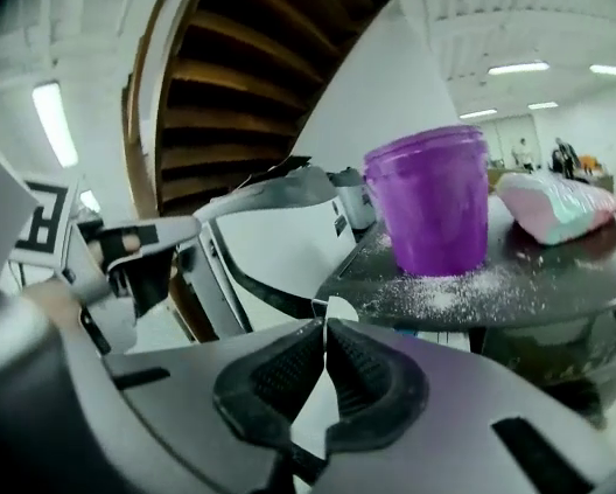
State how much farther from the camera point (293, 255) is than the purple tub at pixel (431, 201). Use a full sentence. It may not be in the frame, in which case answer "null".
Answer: Relative to the camera, point (293, 255) is deeper than the purple tub at pixel (431, 201) by 31 centimeters.
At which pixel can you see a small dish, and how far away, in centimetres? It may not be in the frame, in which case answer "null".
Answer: null
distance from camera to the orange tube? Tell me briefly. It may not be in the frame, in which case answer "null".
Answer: null
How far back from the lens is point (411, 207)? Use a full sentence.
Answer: Seen from the camera, point (411, 207) lies at a depth of 18 centimeters.
